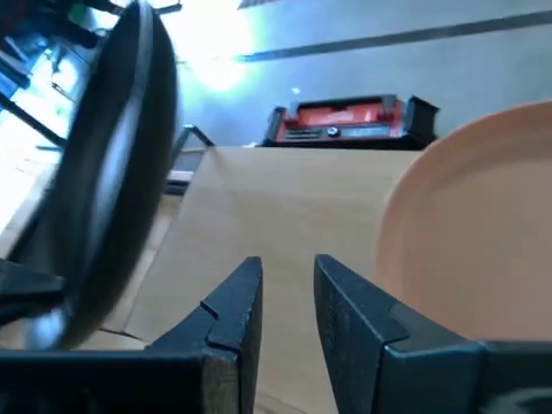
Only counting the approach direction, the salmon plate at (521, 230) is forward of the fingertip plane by 4 inches.
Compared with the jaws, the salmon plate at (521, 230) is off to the right.
